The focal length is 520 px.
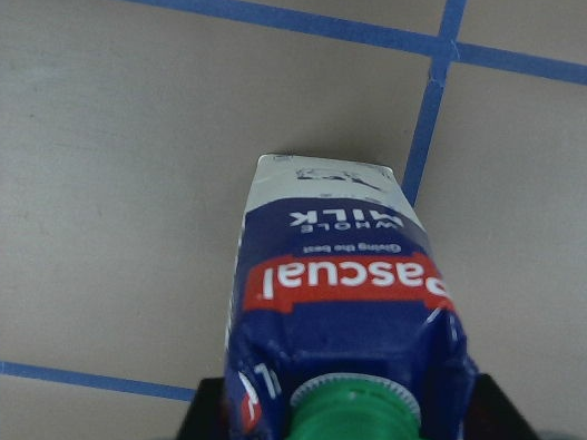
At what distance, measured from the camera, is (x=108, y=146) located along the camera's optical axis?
291 mm

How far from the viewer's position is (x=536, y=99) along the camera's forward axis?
0.277 m

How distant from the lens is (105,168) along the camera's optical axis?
11.64 inches

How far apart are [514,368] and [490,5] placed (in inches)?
8.76

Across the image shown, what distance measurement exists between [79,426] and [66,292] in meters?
0.102

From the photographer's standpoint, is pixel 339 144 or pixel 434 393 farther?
pixel 339 144

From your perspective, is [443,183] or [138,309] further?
[138,309]

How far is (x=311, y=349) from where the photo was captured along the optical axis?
121 millimetres

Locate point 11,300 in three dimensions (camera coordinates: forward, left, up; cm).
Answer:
(32.6, 17.5, -5.0)

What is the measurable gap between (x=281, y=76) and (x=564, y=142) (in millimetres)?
161

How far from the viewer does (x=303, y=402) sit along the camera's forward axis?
121 millimetres

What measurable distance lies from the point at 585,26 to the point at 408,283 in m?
0.215

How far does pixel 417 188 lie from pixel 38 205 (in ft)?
0.720

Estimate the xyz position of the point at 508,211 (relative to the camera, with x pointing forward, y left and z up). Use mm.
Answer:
(298, -125, 5)

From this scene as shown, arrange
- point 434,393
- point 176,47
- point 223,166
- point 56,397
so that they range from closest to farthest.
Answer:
1. point 434,393
2. point 176,47
3. point 223,166
4. point 56,397

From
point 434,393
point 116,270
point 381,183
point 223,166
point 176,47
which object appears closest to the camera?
point 434,393

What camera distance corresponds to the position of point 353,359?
12.0 cm

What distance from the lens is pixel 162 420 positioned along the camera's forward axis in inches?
13.94

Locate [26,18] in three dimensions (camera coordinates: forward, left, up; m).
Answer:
(0.269, 0.139, 0.105)

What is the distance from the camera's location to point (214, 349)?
334mm

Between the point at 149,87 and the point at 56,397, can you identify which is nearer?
the point at 149,87

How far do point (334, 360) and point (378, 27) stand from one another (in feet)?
0.656

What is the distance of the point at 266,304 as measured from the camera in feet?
0.413
